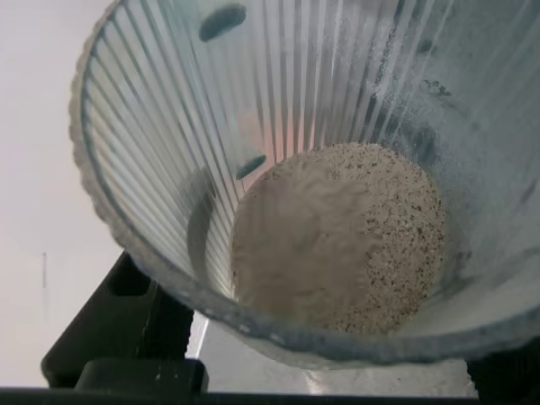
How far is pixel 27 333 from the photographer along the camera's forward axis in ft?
1.463

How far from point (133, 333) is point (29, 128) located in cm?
30.7

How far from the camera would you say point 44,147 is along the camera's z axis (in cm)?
32.4

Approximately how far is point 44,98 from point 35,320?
0.914ft

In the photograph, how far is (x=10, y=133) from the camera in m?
0.313

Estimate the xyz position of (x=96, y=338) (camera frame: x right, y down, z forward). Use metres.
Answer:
(-0.035, 0.027, 0.074)

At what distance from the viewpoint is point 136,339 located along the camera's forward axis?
0.243 feet

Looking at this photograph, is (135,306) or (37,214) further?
(37,214)

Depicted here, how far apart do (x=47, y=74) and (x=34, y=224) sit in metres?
0.154

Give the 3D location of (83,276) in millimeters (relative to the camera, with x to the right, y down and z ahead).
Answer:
(-212, 84, 422)

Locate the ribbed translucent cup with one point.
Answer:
[158, 134]

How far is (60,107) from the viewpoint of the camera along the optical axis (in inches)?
12.13

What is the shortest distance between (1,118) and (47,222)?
109mm

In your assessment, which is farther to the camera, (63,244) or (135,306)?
(63,244)

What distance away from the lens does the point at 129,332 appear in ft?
0.247

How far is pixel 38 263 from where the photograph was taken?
395mm

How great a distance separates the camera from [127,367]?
0.065 metres
